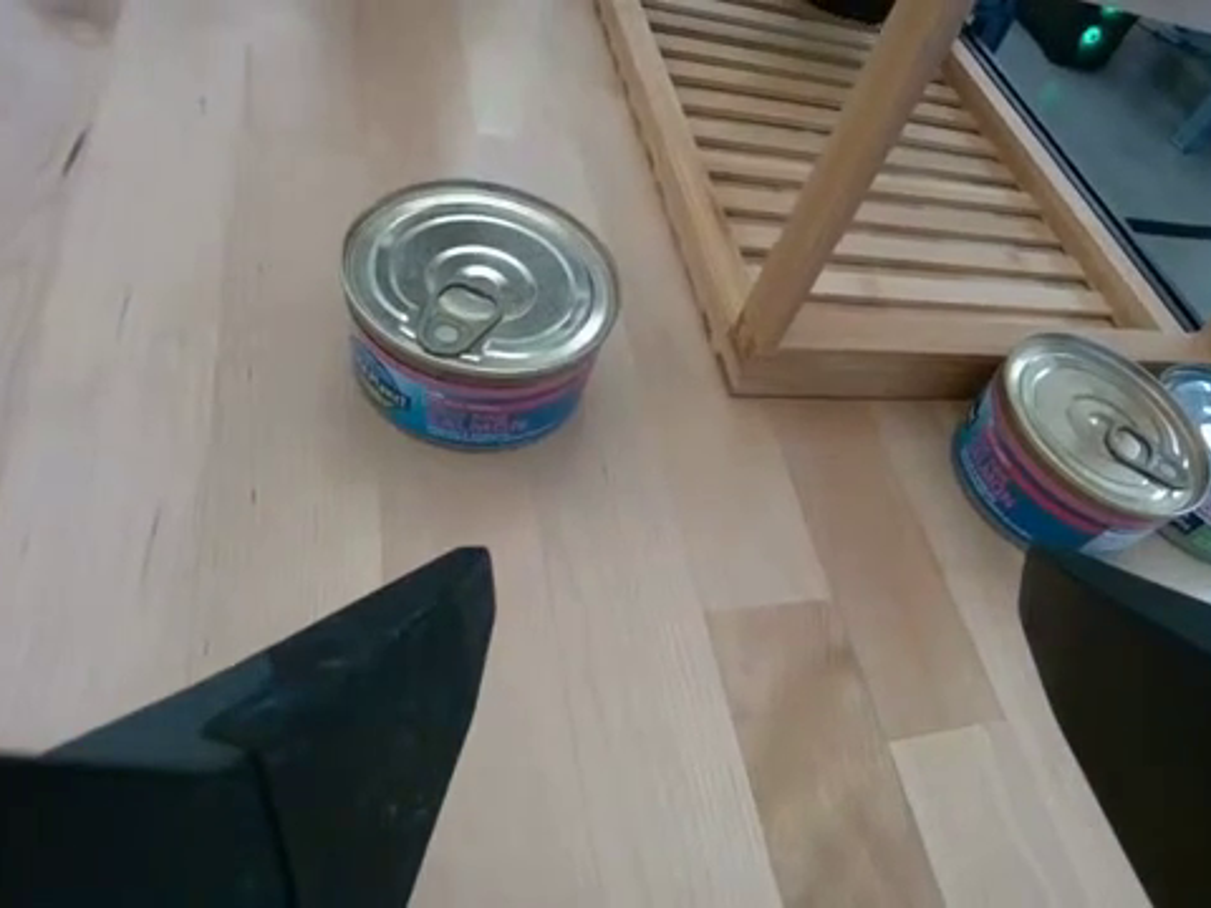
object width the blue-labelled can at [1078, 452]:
7.6 cm
